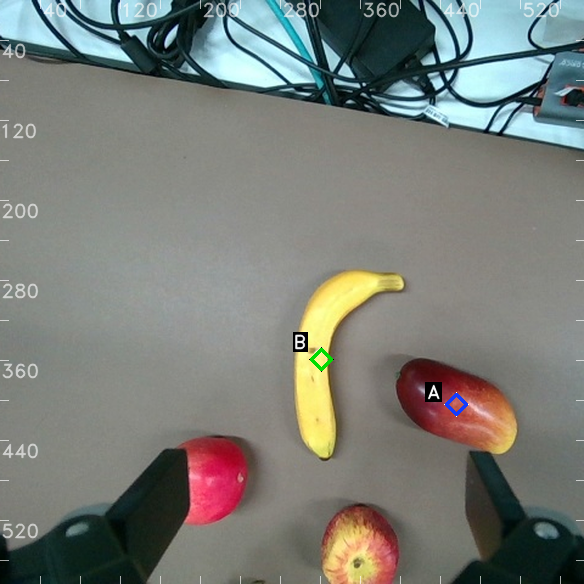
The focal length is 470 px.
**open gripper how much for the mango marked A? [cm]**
6.3 cm or so.

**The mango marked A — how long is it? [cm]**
It's 11.8 cm long.

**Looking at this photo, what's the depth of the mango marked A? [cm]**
The depth is 41.9 cm.

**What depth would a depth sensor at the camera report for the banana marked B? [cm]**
I'd say 44.7 cm.

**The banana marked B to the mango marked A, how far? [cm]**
roughly 13.0 cm

